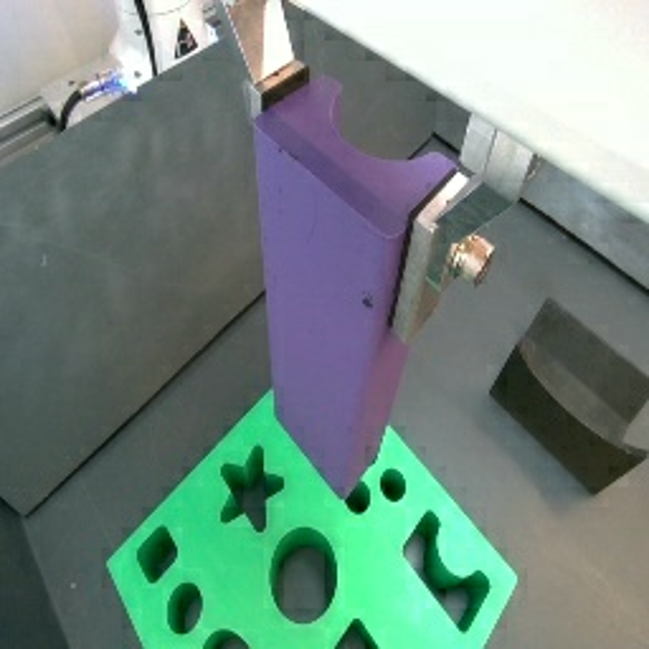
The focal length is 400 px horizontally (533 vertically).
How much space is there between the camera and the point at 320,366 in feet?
0.564

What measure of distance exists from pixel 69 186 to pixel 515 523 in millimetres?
472

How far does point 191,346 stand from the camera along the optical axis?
1.431 feet

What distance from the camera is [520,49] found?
65 millimetres

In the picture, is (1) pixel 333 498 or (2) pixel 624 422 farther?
(2) pixel 624 422

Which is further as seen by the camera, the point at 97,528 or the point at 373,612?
the point at 97,528

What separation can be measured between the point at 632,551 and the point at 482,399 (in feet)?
0.515

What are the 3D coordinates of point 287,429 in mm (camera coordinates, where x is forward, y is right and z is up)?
(241, -18, -47)

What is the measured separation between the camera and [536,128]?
0.068 m

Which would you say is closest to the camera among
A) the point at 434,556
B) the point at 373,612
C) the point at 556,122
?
the point at 556,122

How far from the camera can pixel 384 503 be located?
0.325 m

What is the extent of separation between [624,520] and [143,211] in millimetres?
514

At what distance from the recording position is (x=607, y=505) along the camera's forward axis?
37.1cm

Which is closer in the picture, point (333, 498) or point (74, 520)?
point (333, 498)

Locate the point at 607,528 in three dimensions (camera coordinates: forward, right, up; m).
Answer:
(0.363, 0.268, -0.139)

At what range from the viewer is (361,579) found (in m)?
0.300

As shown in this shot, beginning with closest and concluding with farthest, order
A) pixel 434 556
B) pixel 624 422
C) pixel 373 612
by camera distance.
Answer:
pixel 373 612 < pixel 434 556 < pixel 624 422

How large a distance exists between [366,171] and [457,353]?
35.9 cm

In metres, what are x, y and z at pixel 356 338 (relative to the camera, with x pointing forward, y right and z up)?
(0.142, 0.014, -0.003)

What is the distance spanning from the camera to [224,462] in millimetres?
339

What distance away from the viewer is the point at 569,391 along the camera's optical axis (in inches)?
16.48

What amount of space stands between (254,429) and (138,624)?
138 mm

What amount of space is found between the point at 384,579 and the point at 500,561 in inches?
3.62
